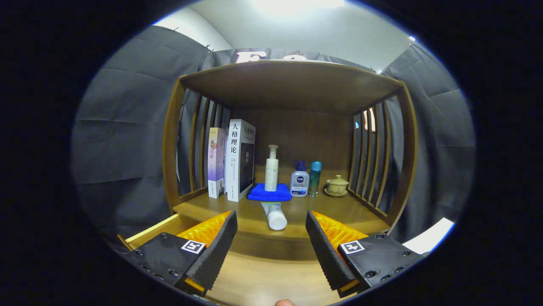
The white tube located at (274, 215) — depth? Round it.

25 cm

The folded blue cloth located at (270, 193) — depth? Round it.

41 cm

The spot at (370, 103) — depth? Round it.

34 cm

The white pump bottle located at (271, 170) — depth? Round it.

46 cm

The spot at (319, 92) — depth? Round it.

35 cm

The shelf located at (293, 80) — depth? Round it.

30 cm

